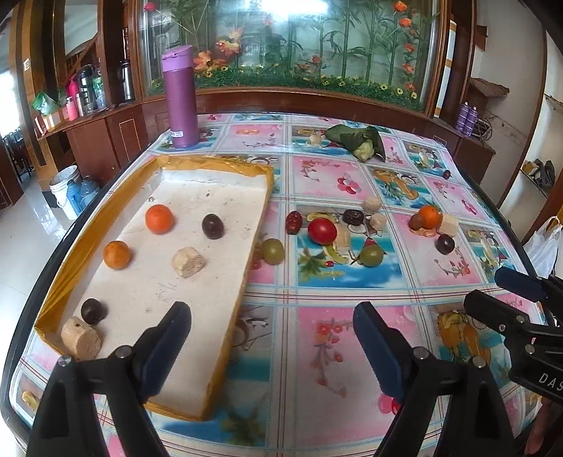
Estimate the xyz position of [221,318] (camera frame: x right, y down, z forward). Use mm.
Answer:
(-52, 78, 184)

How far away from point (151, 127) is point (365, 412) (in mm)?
1581

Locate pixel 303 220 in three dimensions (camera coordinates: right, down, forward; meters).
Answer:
(0.028, -0.009, 0.285)

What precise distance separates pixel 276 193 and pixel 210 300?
0.179 metres

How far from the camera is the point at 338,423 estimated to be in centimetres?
12.3

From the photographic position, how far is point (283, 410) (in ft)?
0.433

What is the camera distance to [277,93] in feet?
3.624

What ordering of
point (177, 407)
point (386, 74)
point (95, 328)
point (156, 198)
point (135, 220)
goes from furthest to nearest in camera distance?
point (386, 74) → point (156, 198) → point (135, 220) → point (95, 328) → point (177, 407)

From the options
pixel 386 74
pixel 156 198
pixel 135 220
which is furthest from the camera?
pixel 386 74

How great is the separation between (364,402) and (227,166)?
31.7 cm

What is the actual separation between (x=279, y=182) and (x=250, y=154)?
0.366 ft

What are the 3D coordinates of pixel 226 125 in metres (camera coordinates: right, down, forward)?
(-0.131, -0.252, 0.512)

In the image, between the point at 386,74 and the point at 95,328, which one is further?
the point at 386,74

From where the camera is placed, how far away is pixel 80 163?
111.8 centimetres

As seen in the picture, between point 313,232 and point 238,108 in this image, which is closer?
point 313,232

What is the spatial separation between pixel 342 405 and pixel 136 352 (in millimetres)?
154

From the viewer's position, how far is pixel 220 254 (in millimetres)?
237

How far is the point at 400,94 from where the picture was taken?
1.106m

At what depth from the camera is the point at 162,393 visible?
0.128 metres

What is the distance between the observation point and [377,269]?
23.8 centimetres

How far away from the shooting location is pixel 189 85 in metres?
0.364

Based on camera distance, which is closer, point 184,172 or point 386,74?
point 184,172

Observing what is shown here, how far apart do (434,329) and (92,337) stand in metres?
0.326
